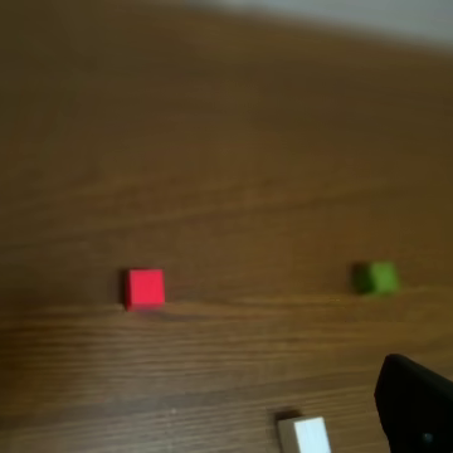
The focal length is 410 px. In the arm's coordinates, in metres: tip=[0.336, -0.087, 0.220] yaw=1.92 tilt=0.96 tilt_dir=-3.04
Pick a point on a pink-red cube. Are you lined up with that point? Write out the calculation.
Pink-red cube: at (144, 288)
Going straight down, the gripper lands at: (88, 404)
Offset right in the image ≈ 0.031 m
Offset up in the image ≈ 0.085 m
Image right, in the arm's axes = (cos(yaw), sin(yaw)) = (cos(1.92), sin(1.92)) = (-0.342, 0.940)
Image up, in the arm's axes = (-sin(yaw), cos(yaw)) = (-0.940, -0.342)
Move = offset right × image right + offset up × image up = 0.031 × (-0.342, 0.940) + 0.085 × (-0.940, -0.342) = (-0.091, 0.000) m
New position = tip + move = (0.336, -0.087) + (-0.091, 0.000) = (0.245, -0.087) m
Length of the move = √((-0.091)² + 0.000²) = 0.091 m
Lined up (within 0.02 m)? 0.091 ≥ 0.02, so no
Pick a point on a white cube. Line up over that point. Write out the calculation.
White cube: at (305, 433)
Going straight down, the gripper lands at: (88, 404)
Offset right in the image ≈ 0.165 m
Offset up in the image ≈ -0.013 m
Image right, in the arm's axes = (cos(yaw), sin(yaw)) = (cos(1.92), sin(1.92)) = (-0.342, 0.940)
Image up, in the arm's axes = (-sin(yaw), cos(yaw)) = (-0.940, -0.342)
Move = offset right × image right + offset up × image up = 0.165 × (-0.342, 0.940) + (-0.013) × (-0.940, -0.342) = (-0.044, 0.160) m
New position = tip + move = (0.336, -0.087) + (-0.044, 0.160) = (0.292, 0.073) m
Length of the move = √((-0.044)² + 0.160²) = 0.166 m
Already lined up (within 0.02 m)? 0.166 ≥ 0.02, so no
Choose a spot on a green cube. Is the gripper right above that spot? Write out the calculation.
Green cube: at (375, 277)
Going straight down, the gripper lands at: (88, 404)
Offset right in the image ≈ 0.253 m
Offset up in the image ≈ 0.123 m
Image right, in the arm's axes = (cos(yaw), sin(yaw)) = (cos(1.92), sin(1.92)) = (-0.342, 0.940)
Image up, in the arm's axes = (-sin(yaw), cos(yaw)) = (-0.940, -0.342)
Move = offset right × image right + offset up × image up = 0.253 × (-0.342, 0.940) + 0.123 × (-0.940, -0.342) = (-0.202, 0.196) m
New position = tip + move = (0.336, -0.087) + (-0.202, 0.196) = (0.134, 0.109) m
Length of the move = √((-0.202)² + 0.196²) = 0.281 m
Lined up (within 0.02 m)? 0.281 ≥ 0.02, so no
